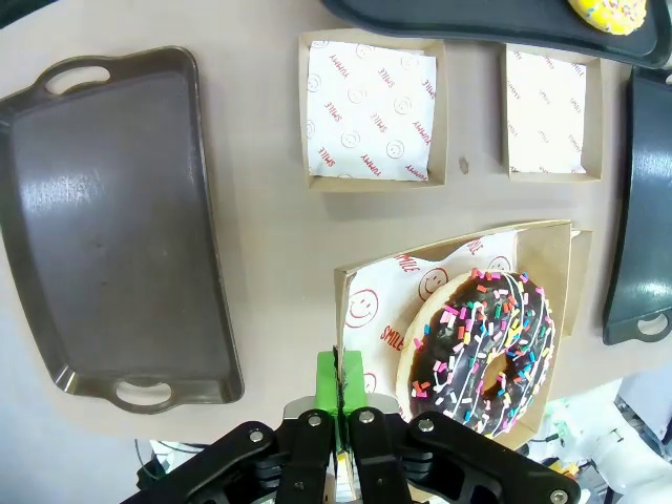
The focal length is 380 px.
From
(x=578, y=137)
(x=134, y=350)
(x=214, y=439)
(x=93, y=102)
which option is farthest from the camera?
(x=214, y=439)

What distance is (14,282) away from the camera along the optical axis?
14.77 inches

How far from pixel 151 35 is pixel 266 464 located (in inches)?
15.11

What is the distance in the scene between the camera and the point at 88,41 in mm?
293

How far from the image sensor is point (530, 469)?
7.5 cm

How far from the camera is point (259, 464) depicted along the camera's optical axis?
0.282ft

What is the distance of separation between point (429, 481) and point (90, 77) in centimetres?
42.8

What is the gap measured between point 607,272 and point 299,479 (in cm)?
51.4

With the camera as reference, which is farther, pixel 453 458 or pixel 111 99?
pixel 111 99

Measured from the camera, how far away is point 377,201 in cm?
37.5

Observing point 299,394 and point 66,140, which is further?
point 299,394

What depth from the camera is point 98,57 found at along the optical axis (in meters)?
0.28

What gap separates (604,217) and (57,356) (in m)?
0.74

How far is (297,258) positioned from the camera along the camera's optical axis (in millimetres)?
390

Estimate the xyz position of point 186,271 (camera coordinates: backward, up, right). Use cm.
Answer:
(-38.3, -1.5, -15.9)

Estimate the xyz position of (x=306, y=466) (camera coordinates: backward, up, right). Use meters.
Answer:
(-0.079, -0.049, -0.007)

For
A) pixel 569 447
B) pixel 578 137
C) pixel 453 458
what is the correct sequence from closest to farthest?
1. pixel 453 458
2. pixel 578 137
3. pixel 569 447

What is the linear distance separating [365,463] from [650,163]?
529 millimetres

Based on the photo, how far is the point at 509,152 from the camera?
1.158 ft

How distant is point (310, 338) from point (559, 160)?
348 mm

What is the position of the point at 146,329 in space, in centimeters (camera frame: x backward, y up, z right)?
(-40.4, -8.5, -22.2)

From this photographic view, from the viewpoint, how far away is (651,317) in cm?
45.4

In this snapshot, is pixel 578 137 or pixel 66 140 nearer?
pixel 66 140
